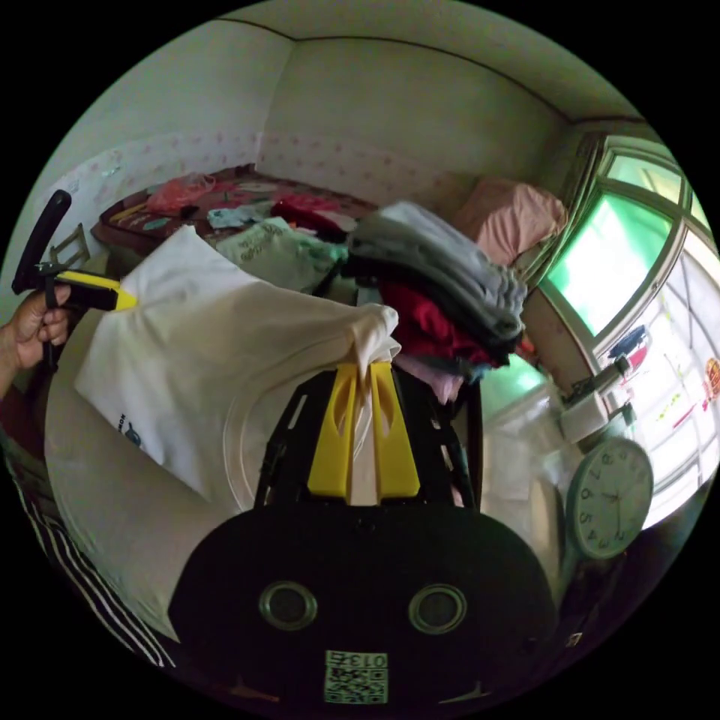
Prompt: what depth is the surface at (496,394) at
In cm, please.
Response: The camera is 41.6 cm from the surface at (496,394).

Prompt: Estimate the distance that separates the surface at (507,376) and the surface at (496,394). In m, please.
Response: About 0.109 m.

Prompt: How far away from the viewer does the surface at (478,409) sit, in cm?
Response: I'd say 37.1 cm.

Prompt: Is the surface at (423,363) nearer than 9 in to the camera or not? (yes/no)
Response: No.

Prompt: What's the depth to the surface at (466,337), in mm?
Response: About 297 mm.

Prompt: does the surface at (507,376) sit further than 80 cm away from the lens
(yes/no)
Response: No.

